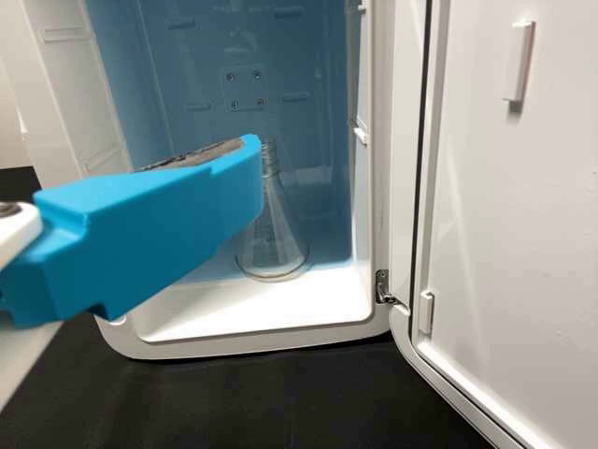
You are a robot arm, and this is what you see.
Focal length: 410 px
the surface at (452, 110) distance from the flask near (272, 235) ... 23.5 cm
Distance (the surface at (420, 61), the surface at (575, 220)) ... 12.4 cm
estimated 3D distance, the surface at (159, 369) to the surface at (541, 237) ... 32.8 cm
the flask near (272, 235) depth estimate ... 42.8 cm
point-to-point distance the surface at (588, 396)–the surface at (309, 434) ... 18.5 cm
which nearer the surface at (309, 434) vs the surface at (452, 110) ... The surface at (452, 110)
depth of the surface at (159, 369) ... 37.8 cm
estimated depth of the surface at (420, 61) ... 24.6 cm
